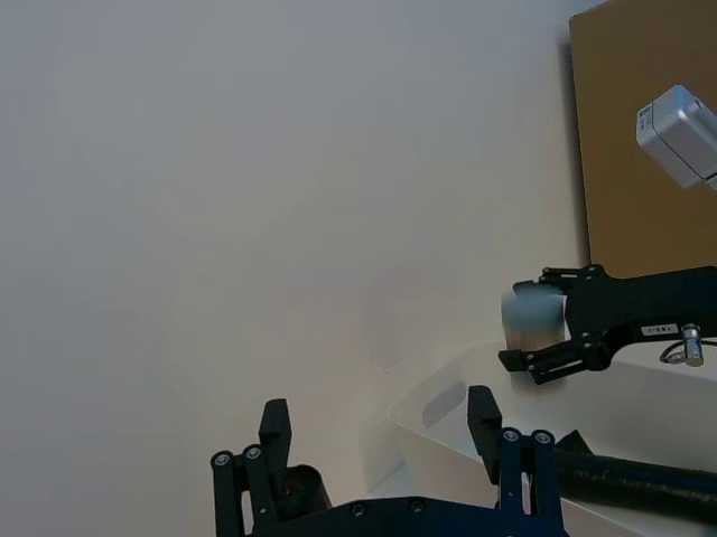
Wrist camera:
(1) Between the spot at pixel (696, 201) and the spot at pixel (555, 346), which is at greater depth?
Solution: Ranking the spot at pixel (696, 201) and the spot at pixel (555, 346) by depth, the farther comes out as the spot at pixel (696, 201).
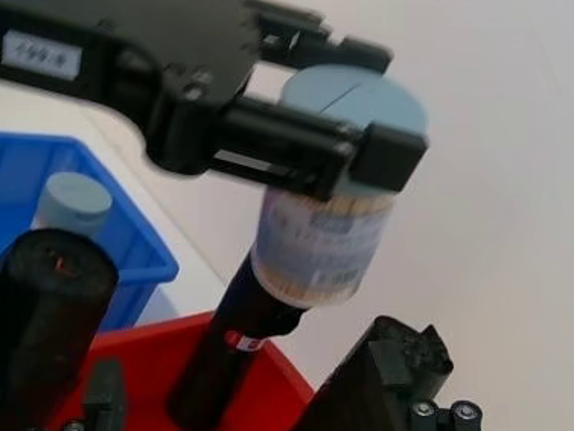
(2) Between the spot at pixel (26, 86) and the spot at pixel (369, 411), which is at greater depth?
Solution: Ranking the spot at pixel (26, 86) and the spot at pixel (369, 411) by depth, the farther comes out as the spot at pixel (369, 411).
